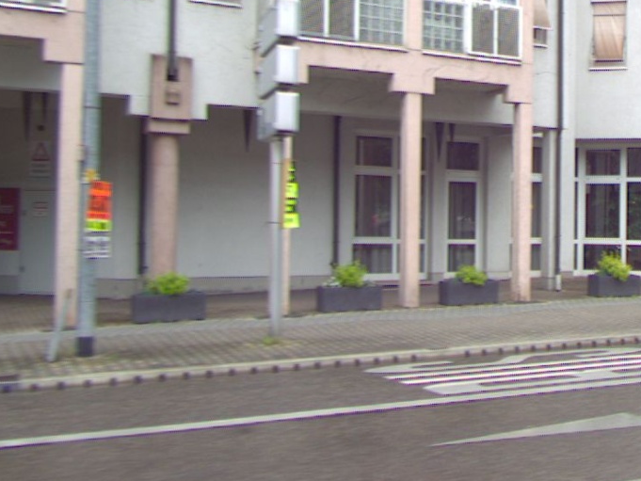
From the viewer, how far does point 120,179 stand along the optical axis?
57.0 feet

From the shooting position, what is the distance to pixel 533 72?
17.7 metres

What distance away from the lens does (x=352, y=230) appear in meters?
19.4

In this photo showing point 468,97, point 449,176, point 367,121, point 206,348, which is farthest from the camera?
point 449,176

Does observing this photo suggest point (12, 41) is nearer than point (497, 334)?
No

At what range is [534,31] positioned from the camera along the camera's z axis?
1790cm

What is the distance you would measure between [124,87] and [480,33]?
591 cm

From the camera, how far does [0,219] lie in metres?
18.3

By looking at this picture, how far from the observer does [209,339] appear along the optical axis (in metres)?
12.2

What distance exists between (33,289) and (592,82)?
12067 mm

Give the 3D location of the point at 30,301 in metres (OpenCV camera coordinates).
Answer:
(-4.74, 0.96, 16.78)

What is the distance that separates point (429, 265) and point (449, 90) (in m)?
3.99

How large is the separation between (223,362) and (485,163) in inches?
420

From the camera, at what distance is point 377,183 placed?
64.4 ft

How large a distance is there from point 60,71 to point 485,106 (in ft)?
25.2

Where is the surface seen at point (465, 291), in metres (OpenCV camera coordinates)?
(2.49, 0.84, 15.68)

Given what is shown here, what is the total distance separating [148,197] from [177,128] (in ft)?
3.79

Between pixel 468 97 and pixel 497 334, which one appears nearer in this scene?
pixel 497 334

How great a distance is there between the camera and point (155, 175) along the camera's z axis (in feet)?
50.5

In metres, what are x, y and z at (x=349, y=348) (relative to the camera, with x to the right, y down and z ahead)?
(0.39, 1.26, 11.53)

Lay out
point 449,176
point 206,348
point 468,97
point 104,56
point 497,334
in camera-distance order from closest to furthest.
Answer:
point 206,348, point 497,334, point 104,56, point 468,97, point 449,176

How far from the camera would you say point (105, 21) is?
15.0 metres

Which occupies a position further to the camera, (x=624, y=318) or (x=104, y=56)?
(x=104, y=56)
